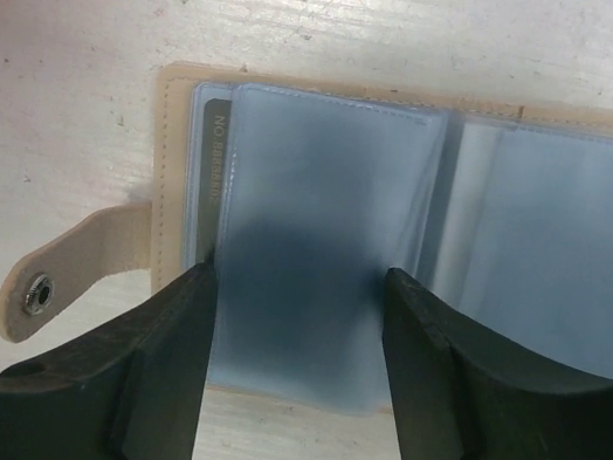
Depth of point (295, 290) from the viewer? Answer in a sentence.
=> That's 144 mm.
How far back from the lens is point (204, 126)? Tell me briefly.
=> Estimated at 147 mm.
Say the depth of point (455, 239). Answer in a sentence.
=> That's 148 mm.
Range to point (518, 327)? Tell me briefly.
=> 144 mm, roughly.
